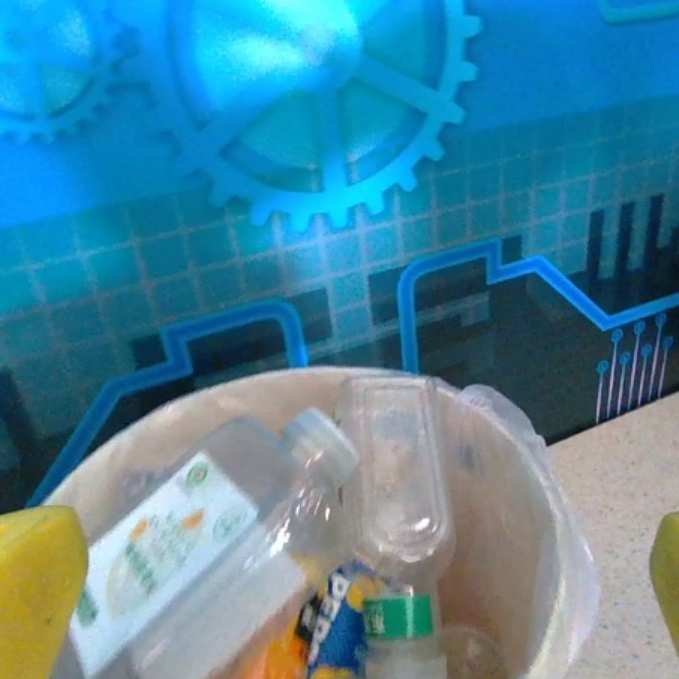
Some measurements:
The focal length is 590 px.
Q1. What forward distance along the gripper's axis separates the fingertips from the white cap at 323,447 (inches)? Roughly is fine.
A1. Looks like 6 inches.

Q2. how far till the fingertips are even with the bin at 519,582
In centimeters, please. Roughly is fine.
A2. 15 centimeters more.

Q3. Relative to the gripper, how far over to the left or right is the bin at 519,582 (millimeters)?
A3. 83 millimeters to the right to line up with the bin at 519,582.

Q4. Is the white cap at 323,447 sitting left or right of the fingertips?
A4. I'd say left.

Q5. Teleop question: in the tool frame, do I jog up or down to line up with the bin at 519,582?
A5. For pointing at the bin at 519,582, the required vertical shift in the end effector's frame is down.

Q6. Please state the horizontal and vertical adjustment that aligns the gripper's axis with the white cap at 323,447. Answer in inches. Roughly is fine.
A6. The in-plane displacement from the gripper axis to the white cap at 323,447 amounts to 1 inch to the left and 4 inches down.

